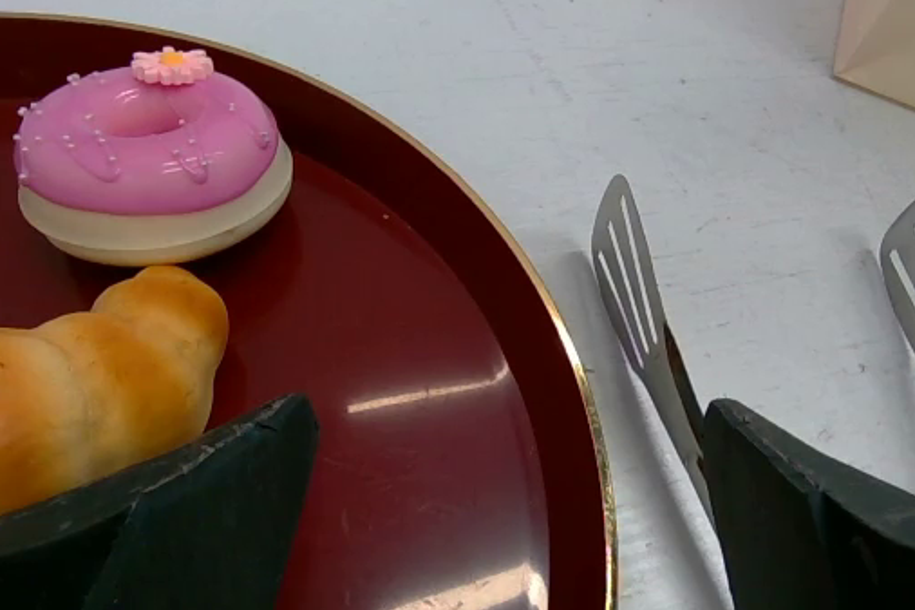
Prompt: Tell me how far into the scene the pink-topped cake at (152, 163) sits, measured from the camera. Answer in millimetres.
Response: About 177 millimetres.

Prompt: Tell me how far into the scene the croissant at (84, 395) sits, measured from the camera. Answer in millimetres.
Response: About 136 millimetres.

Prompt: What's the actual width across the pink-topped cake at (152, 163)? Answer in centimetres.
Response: About 6.6 centimetres.

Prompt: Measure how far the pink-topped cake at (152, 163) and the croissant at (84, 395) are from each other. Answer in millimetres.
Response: About 69 millimetres.

